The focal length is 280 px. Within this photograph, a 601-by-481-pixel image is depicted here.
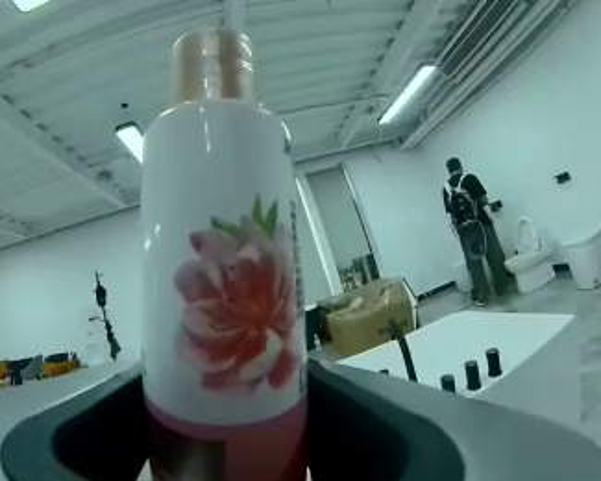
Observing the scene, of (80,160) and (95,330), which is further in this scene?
(95,330)

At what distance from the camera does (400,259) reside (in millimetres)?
4755

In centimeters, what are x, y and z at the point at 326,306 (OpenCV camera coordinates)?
(35.2, 86.0, 372.0)

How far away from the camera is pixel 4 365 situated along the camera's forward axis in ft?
9.115

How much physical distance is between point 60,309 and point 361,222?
5.233 meters

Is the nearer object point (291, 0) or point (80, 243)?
point (291, 0)

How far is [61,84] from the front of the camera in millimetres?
1444

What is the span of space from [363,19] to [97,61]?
90.28 inches

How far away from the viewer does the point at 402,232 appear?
15.777ft

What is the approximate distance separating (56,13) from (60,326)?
173.92 inches

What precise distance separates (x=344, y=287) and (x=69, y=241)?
4.629 m

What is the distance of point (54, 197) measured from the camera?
9.394 feet

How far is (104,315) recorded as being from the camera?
9.999ft

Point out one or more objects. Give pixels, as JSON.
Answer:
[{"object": "rose-gold cap", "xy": [215, 69]}]

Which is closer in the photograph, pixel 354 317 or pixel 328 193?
pixel 354 317

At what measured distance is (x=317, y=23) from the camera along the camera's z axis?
203.9 cm

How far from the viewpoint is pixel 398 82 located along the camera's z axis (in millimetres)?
3367

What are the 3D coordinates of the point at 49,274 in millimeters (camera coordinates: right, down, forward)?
(-4023, 645, 3351)
